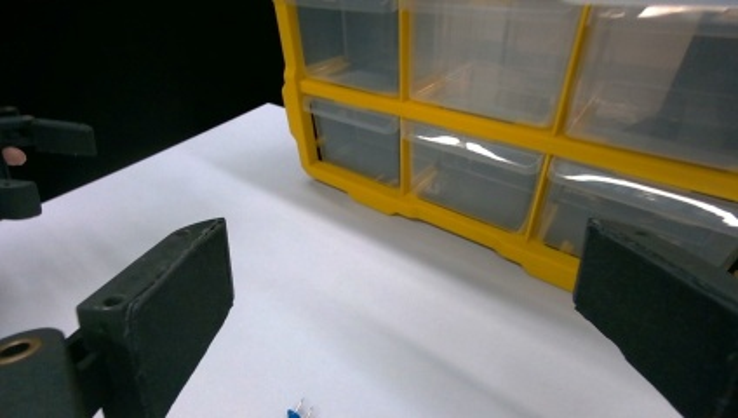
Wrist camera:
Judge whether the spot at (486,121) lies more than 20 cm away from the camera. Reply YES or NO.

YES

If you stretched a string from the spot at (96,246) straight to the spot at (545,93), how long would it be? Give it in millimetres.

425 mm

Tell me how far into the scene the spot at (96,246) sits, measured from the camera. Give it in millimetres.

377 mm

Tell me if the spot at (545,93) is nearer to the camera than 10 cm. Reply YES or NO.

NO

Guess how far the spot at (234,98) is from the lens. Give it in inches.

56.9 in

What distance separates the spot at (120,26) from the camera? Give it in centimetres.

106.9 cm

